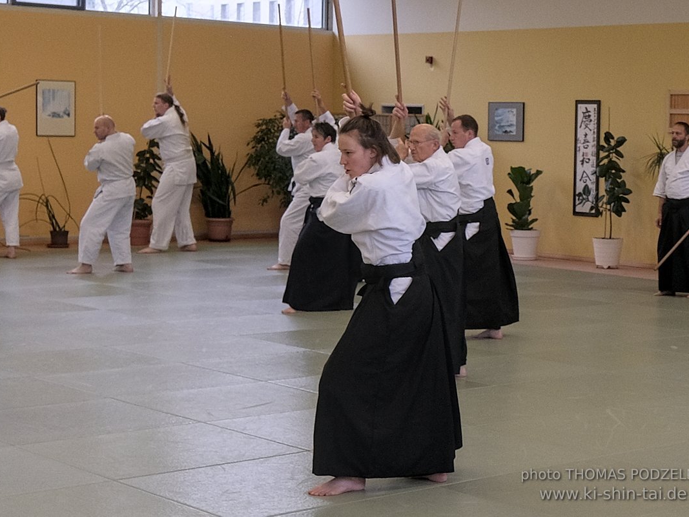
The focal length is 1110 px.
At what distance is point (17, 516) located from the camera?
362 centimetres

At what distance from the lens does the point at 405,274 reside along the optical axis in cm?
406

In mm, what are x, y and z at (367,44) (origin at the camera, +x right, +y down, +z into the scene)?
(317, -2916, 15100)

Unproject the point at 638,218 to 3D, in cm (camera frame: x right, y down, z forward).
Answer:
(323, -44, 1214)

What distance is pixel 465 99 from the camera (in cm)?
1381

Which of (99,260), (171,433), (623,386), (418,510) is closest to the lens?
(418,510)

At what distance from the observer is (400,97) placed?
5.21 m

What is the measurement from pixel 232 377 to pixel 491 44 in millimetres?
8474

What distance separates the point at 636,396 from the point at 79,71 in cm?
931

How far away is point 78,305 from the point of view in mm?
8500

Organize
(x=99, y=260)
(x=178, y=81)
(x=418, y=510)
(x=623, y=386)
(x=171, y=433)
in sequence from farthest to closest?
(x=178, y=81) → (x=99, y=260) → (x=623, y=386) → (x=171, y=433) → (x=418, y=510)

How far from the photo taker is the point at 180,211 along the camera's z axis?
42.7 ft

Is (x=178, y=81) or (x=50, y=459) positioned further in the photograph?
(x=178, y=81)

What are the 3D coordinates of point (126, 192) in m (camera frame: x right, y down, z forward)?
(-2.13, -0.65, 10.81)

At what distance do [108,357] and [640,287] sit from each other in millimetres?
5756

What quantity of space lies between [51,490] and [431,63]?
11047mm

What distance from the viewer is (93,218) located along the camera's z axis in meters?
10.7

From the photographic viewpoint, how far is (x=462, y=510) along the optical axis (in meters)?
3.81

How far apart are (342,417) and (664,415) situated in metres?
2.04

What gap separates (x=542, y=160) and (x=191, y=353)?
7.35 m

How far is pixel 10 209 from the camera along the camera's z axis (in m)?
11.7

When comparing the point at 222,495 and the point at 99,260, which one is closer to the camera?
the point at 222,495

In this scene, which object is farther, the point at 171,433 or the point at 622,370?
the point at 622,370
